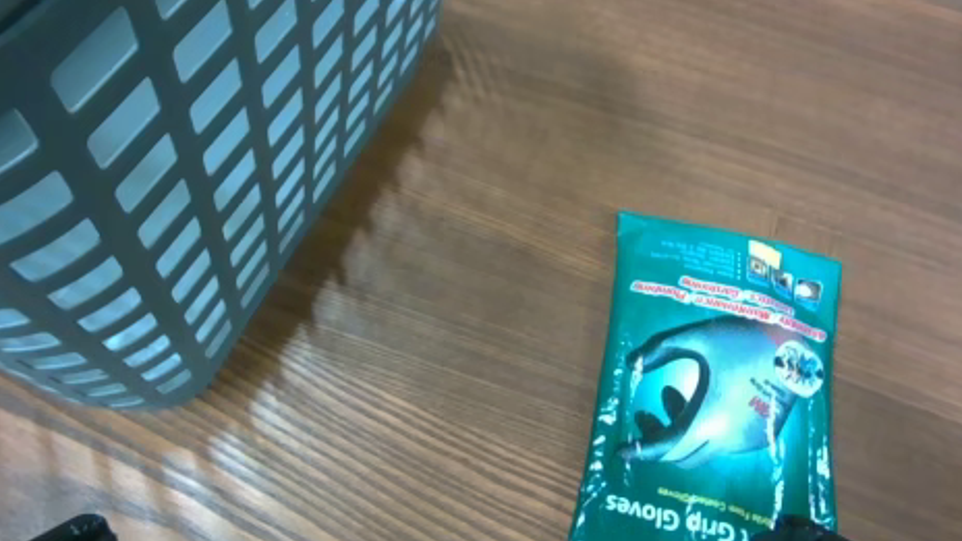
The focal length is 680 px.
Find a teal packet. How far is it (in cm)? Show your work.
Position in the image: (708, 454)
Edge pixels: (589, 447), (833, 486)
Size in the image = √((833 − 589)² + (486 − 447)²) = 247 px
Physical size ≈ 12.9 cm
Distance = focal length × physical size / size in the image = 680 × 12.9 / 247 = 35.5 cm
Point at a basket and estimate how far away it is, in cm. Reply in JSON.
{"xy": [86, 117], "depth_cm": 16.5}
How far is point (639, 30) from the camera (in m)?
0.520
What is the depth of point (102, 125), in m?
0.172
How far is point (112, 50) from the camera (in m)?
0.163
